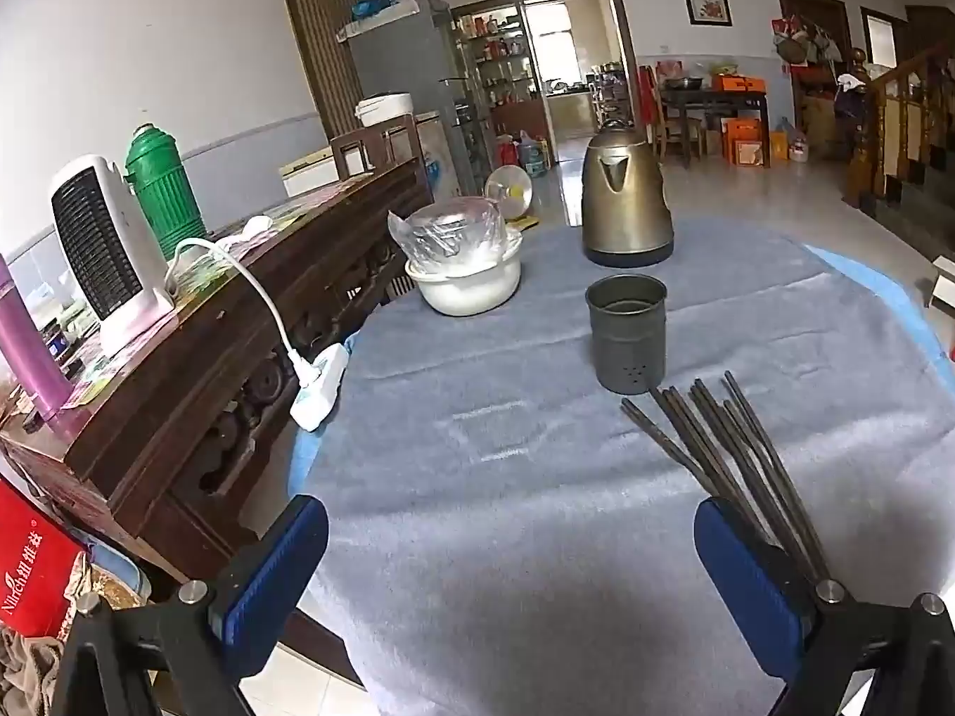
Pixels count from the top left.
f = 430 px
How long would the dark utensil cup be if I held it up to a ruler?
[a] 0.12 m [b] 0.09 m
[a] 0.12 m

What's the dark utensil cup's width?
[a] 0.01 m [b] 0.07 m [c] 0.04 m [d] 0.02 m
[b] 0.07 m

In this picture, how far from the camera is the white bowl at (x=460, y=297)?
[a] 0.34 m [b] 0.61 m
[b] 0.61 m

The dark utensil cup at (x=632, y=360) is how far from the brass-coloured kettle at (x=628, y=224)?
[a] 0.31 m [b] 0.15 m
[a] 0.31 m

